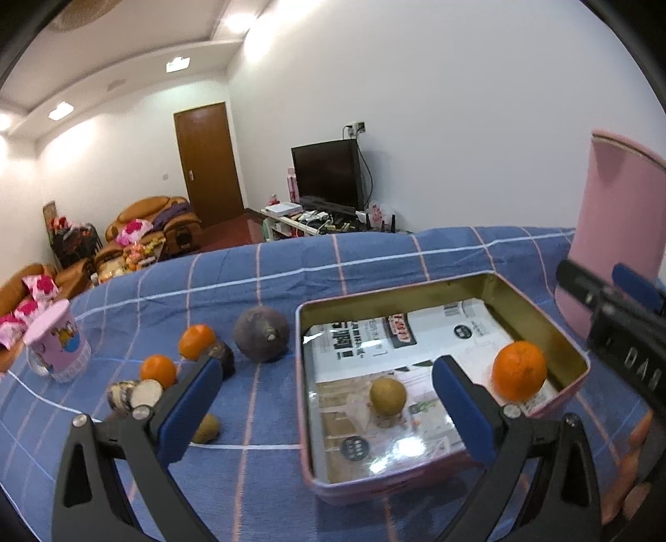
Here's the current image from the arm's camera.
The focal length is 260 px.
Q1. Estimate how far from the lens the tin tray @ (418, 475) is. No need to be exact.
A1. approx. 9 cm

Q2. I'd like the distance from the camera to the dark fruit @ (261, 334). No need to be exact.
A2. approx. 20 cm

Q3. what depth is the kiwi @ (207, 428) at
No need to be exact.
A3. approx. 15 cm

Q4. Say the depth of the surface at (320, 130). No need to be exact.
A4. approx. 171 cm

